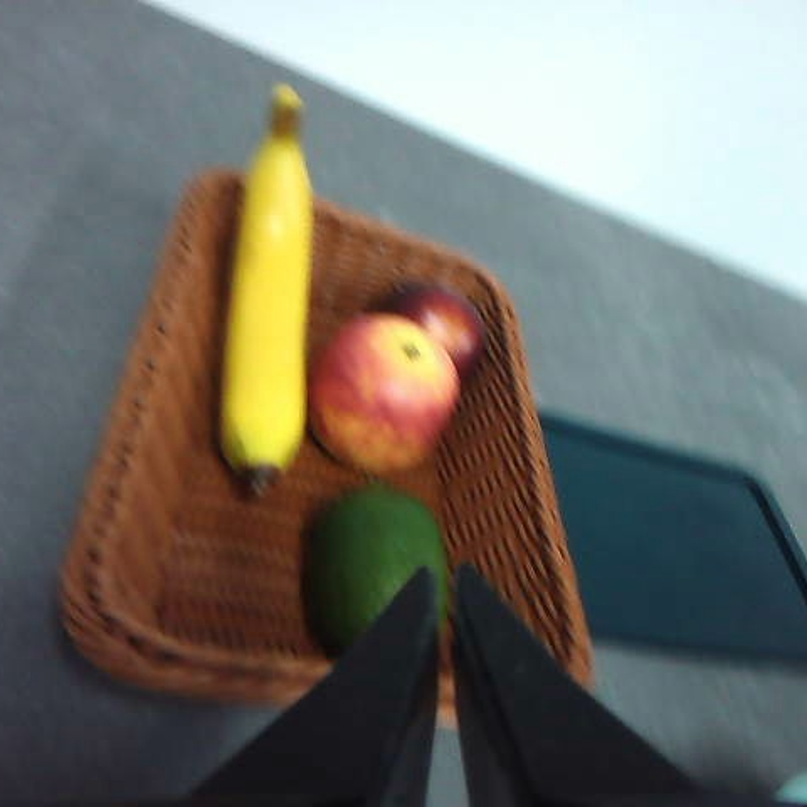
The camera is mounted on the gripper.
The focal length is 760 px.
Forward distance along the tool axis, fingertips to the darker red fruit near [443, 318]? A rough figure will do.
28 cm

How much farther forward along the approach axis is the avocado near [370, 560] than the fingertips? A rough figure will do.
15 cm

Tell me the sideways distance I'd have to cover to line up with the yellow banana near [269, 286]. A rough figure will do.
left by 9 cm

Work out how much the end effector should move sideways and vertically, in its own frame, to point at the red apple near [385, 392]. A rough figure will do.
left by 3 cm and down by 5 cm

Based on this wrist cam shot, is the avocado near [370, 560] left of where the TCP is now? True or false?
true

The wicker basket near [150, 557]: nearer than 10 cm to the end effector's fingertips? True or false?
false

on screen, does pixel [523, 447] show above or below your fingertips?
above

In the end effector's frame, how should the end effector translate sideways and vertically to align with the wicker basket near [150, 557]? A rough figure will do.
left by 11 cm and down by 8 cm

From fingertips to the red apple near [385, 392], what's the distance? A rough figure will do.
23 cm

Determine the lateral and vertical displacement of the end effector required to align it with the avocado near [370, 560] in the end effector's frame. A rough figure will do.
left by 3 cm and down by 9 cm

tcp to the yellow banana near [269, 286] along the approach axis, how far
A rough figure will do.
26 cm

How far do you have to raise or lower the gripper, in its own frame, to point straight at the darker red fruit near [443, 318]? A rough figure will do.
down by 3 cm

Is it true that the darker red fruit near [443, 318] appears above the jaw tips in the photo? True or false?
true

